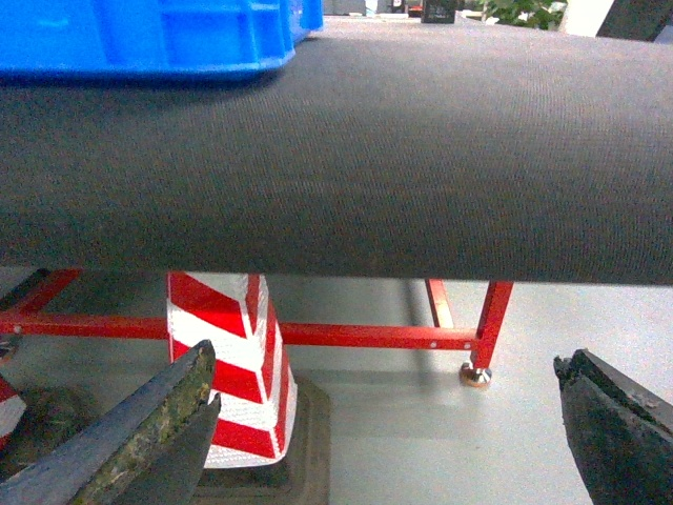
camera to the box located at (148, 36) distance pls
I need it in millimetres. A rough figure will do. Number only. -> 175
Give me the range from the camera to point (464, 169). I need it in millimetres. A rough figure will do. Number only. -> 175
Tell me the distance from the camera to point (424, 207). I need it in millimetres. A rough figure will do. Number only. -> 173
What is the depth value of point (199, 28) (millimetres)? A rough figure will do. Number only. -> 176
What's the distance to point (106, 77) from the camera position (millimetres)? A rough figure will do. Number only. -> 194
